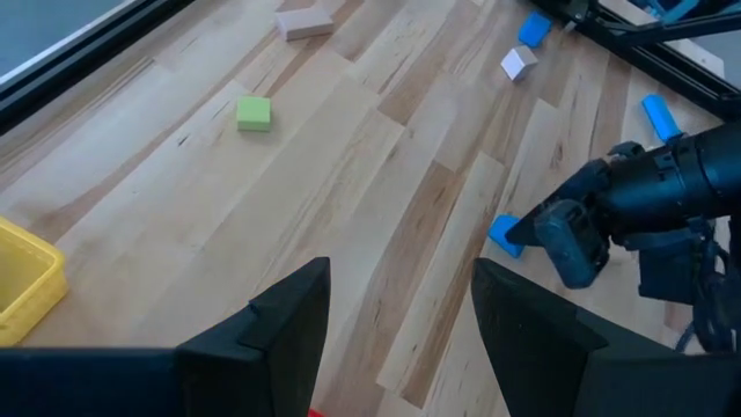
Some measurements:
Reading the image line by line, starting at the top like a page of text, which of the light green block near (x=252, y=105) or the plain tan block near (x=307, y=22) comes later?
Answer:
The light green block.
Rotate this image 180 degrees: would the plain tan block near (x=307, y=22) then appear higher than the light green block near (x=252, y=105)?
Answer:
No.
